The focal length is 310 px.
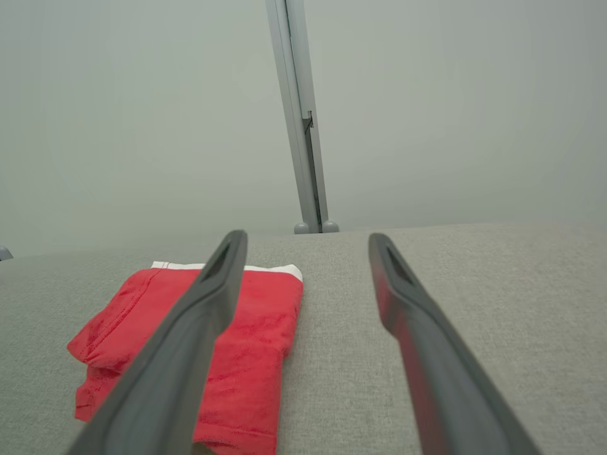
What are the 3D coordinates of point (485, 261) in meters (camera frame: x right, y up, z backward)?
(0.200, -0.038, -0.330)

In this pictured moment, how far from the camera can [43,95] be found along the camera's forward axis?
693mm

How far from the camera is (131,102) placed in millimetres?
674

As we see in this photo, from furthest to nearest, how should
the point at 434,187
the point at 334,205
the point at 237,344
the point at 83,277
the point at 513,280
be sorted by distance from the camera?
the point at 334,205, the point at 434,187, the point at 83,277, the point at 513,280, the point at 237,344

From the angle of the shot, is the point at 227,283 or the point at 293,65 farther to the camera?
the point at 293,65

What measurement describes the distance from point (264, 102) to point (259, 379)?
1.848ft

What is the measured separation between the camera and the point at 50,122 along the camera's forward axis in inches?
28.43

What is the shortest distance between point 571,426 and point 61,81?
973 mm

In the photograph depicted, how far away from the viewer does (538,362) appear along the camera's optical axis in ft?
0.706

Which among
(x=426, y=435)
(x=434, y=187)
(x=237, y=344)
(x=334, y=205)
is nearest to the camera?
(x=426, y=435)

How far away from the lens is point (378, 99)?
1.963 feet

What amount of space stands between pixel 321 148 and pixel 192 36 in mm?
335

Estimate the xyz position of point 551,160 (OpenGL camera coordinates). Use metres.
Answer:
(0.503, 0.136, -0.594)

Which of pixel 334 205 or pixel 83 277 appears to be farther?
pixel 334 205

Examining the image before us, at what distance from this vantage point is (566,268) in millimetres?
305

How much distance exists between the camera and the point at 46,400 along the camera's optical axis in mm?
249

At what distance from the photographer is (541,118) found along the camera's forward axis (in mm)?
563

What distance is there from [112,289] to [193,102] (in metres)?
0.439

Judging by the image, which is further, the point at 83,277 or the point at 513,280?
the point at 83,277

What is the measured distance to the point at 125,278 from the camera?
408 millimetres

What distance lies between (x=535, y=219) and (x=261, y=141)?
62.9 cm

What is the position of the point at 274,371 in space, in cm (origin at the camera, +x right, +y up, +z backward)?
(-2.0, -10.0, -21.4)

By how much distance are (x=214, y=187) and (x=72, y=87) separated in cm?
37.8
